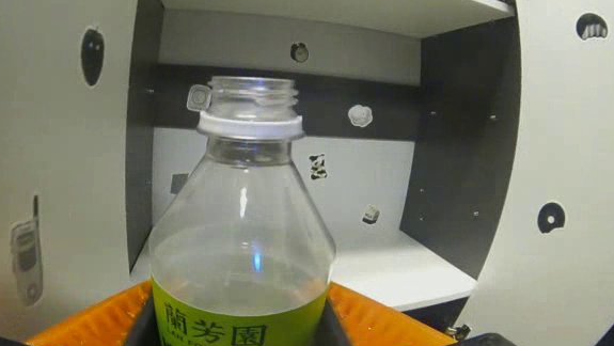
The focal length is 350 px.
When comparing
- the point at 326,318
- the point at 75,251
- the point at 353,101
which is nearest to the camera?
the point at 326,318

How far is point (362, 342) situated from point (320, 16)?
0.536m

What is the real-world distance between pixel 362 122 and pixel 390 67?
12.9cm

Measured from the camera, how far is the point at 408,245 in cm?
59.7

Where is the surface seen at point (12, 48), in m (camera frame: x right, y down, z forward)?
(-0.112, -0.052, 0.087)

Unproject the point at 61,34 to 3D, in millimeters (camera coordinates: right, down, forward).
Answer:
(-122, -78, 125)

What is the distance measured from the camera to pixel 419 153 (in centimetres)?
62.1

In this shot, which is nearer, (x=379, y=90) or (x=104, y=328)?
(x=104, y=328)

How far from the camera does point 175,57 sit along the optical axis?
48.5 centimetres

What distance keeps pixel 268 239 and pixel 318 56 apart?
0.518 metres

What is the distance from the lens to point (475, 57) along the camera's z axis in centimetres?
45.9

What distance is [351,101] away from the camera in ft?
1.911

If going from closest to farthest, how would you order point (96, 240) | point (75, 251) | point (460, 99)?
1. point (75, 251)
2. point (96, 240)
3. point (460, 99)

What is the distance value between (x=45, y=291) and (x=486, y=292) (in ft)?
1.572

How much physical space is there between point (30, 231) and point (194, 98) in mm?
427

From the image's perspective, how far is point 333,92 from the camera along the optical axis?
570 mm

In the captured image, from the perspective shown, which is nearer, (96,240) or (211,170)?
(211,170)

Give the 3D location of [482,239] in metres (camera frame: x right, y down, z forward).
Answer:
(0.255, 0.113, 0.438)

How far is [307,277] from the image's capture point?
0.336 feet

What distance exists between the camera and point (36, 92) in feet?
0.375

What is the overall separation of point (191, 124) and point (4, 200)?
0.435 meters

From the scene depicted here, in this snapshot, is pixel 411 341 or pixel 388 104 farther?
pixel 388 104

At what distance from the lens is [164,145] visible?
508 millimetres
